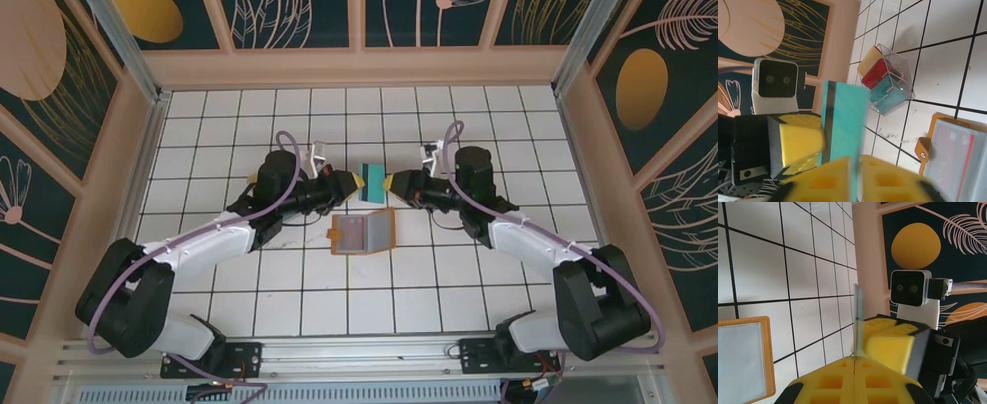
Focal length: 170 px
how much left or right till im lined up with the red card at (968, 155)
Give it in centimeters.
13.5 right
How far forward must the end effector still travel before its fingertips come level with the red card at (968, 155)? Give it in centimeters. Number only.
7.9
